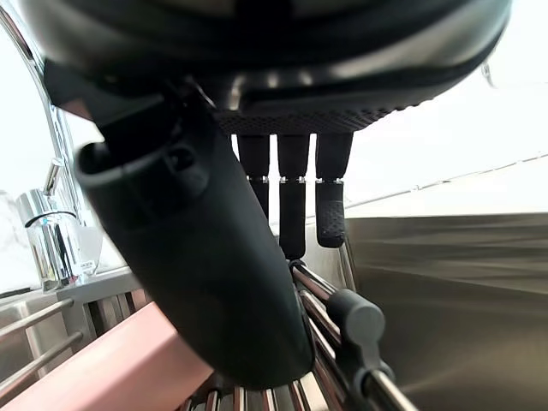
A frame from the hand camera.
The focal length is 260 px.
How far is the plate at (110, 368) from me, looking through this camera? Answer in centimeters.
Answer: 13.4
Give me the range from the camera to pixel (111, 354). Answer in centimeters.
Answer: 14.9
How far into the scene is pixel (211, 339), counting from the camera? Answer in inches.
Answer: 2.4
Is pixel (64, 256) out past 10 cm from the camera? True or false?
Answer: True.
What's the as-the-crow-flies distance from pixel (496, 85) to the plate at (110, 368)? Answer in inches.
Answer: 26.8
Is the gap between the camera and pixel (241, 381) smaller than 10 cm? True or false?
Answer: True.
